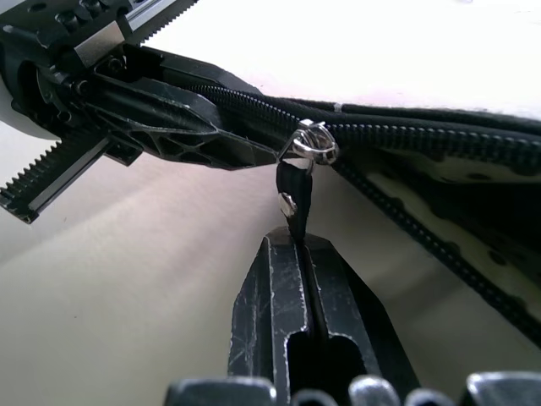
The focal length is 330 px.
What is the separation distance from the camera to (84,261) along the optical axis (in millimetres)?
168

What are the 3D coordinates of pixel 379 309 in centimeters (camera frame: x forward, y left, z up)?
(6.4, -2.2, -2.1)

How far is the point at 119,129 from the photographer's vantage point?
0.369 ft

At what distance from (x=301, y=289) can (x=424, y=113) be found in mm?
43

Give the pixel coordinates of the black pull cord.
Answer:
(293, 190)

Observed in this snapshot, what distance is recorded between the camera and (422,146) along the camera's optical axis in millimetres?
64

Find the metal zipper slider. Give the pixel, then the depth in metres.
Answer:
(313, 142), 0.070 metres

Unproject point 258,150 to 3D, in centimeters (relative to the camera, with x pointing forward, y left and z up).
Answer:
(8.6, 0.2, 1.4)

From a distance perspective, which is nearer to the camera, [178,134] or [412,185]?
[412,185]

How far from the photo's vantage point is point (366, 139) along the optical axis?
0.067 meters

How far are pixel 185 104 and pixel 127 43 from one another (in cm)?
4.4

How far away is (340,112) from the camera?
73mm

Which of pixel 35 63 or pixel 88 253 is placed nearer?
pixel 35 63

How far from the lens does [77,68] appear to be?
104 mm

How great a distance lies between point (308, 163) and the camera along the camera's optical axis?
0.277 ft

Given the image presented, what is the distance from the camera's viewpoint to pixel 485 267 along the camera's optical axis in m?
0.076

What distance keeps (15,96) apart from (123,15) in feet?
0.144

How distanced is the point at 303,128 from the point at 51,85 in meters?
0.085

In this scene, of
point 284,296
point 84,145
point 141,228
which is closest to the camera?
point 284,296
